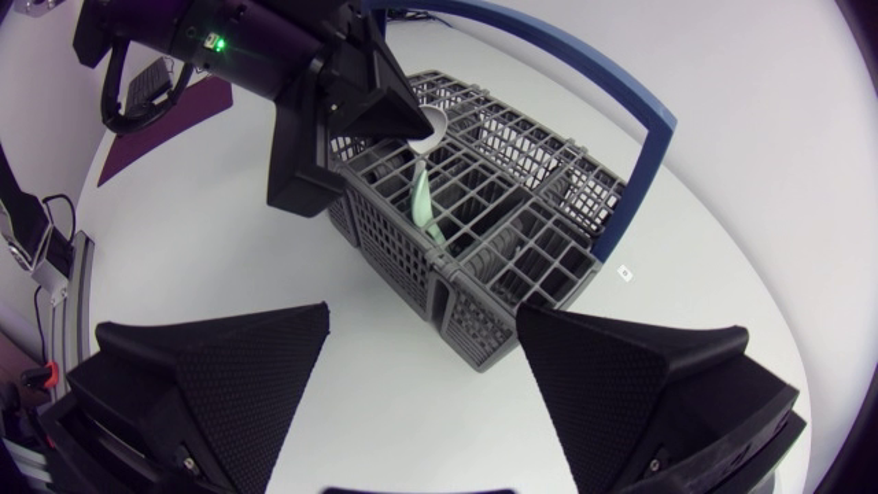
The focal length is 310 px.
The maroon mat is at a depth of 494 millimeters.
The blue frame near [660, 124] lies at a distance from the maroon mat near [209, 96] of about 721 millimeters.
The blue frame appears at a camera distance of 97 millimeters.
